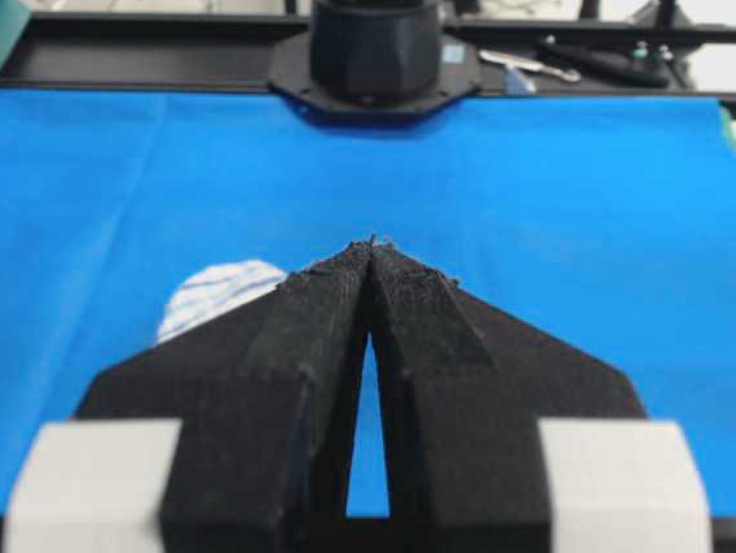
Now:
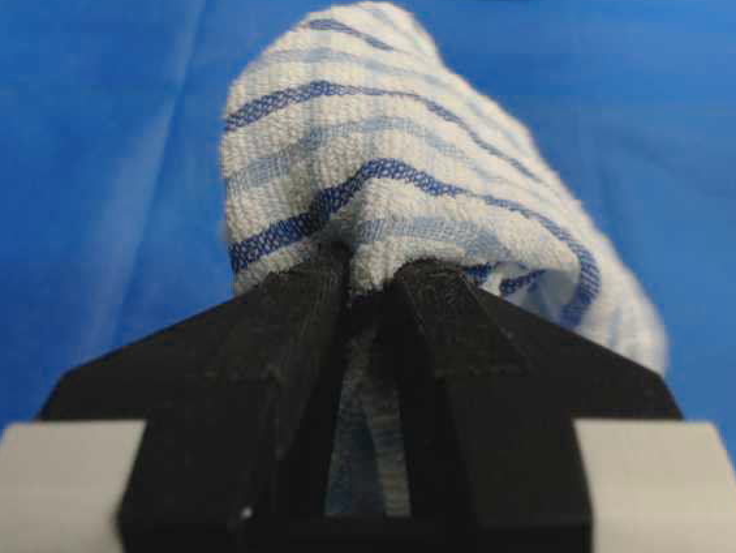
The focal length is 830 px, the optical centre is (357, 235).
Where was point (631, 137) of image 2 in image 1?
[504, 227]
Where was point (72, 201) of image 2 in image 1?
[28, 278]
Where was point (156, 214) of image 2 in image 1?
[102, 285]
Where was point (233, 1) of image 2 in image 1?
[177, 143]
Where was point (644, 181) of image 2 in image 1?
[515, 255]
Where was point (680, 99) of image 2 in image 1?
[543, 202]
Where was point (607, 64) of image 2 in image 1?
[484, 180]
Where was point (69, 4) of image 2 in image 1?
[36, 146]
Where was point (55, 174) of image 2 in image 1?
[14, 259]
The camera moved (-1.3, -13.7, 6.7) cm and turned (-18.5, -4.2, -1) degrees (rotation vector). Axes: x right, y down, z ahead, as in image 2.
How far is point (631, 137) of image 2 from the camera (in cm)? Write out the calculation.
In image 1: (504, 227)
Lens distortion: small
Corrected for the turn = (504, 227) rotated by (18.5, 4.2, 1) degrees = (581, -51)
Shift in y = -51 - 137 = -188 px
Pixels from centre = -51 - 235 = -286 px
Depth = (focal length * move down - pixels from centre * move ahead) / shift = (830 * (-13.7) - (-286) * 6.7) / (-188) = (-11371 - (-1916.2)) / (-188) = -9454.8 / (-188) = 50.3 cm
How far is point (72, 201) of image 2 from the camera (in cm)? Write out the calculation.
In image 1: (28, 278)
Lens distortion: small
Corrected for the turn = (28, 278) rotated by (18.5, 4.2, 1) degrees = (88, 1)
Shift in y = 1 - 201 = -200 px
Pixels from centre = 1 - 235 = -234 px
Depth = (focal length * move down - pixels from centre * move ahead) / shift = (830 * (-13.7) - (-234) * 6.7) / (-200) = (-11371 - (-1567.8)) / (-200) = -9803.2 / (-200) = 49.0 cm
